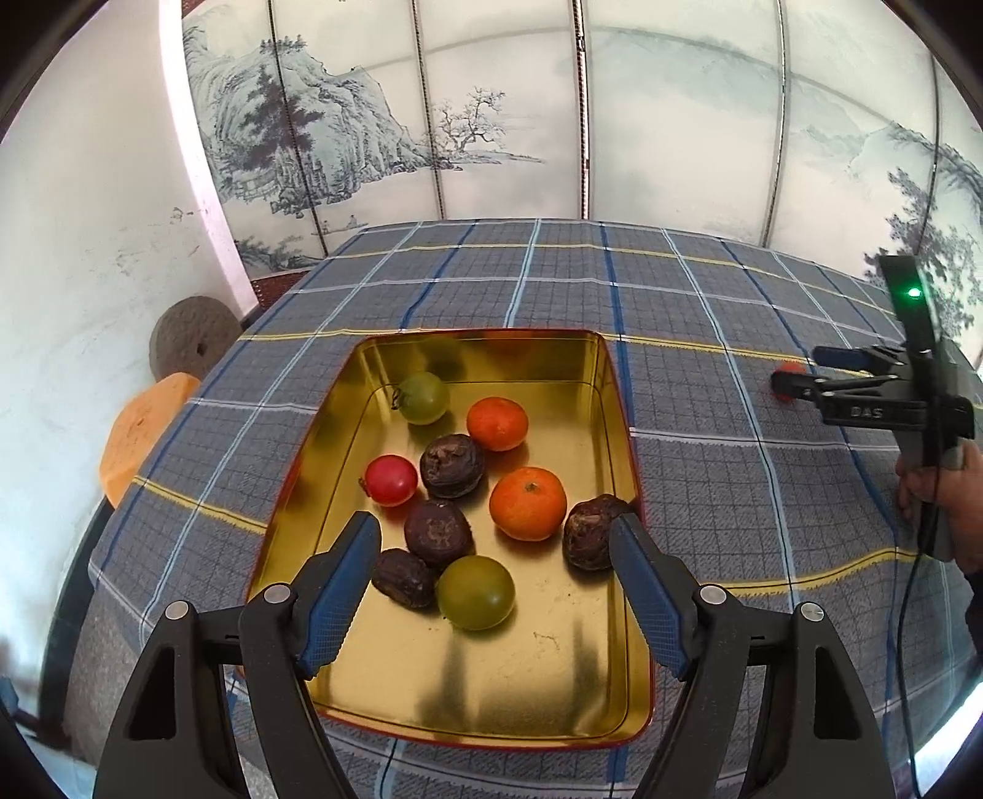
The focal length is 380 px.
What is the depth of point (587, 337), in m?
0.243
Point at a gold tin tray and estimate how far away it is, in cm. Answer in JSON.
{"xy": [561, 675], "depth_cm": 14.5}
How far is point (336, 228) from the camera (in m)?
1.166
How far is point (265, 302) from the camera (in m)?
1.487
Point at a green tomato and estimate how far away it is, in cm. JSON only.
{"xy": [476, 589], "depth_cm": 15.1}
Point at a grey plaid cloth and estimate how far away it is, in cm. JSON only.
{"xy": [755, 492], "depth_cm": 19.9}
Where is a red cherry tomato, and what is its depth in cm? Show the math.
Location: (391, 476)
Edge pixels: (368, 466), (412, 495)
Size in pixels = sqrt((412 - 368)^2 + (495 - 466)^2) = 53 px
Physical size: about 3.0 cm
Distance from the camera = focal length * physical size / size in pixels = 380 * 3.0 / 53 = 21.5 cm
